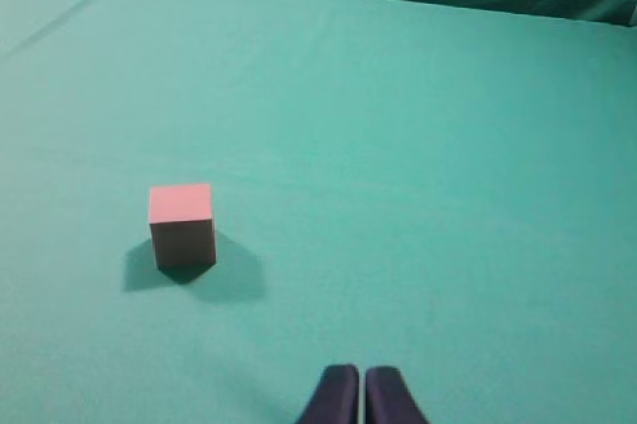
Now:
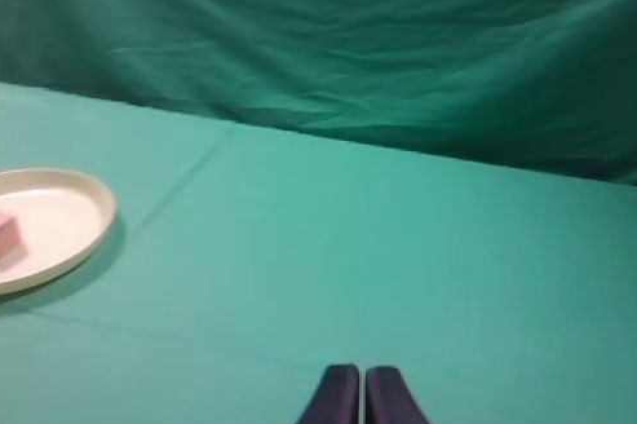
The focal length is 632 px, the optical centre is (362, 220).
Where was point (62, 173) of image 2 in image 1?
out of view
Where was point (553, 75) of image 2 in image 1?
out of view
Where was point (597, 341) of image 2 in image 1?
[561, 146]
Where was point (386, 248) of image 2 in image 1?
[315, 71]
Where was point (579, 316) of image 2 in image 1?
[539, 125]
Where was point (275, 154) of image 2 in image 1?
out of view
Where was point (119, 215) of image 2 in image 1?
out of view
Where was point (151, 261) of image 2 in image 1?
[21, 84]
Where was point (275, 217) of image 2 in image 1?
[180, 45]
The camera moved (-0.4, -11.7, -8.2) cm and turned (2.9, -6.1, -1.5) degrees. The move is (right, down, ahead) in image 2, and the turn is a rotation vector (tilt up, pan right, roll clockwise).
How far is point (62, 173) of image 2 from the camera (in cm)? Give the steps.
Same point in image 1: out of view, so can't triangulate
Depth ≈ 66.0 cm
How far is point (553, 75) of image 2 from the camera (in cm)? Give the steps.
Same point in image 1: out of view, so can't triangulate
Depth ≈ 66.8 cm
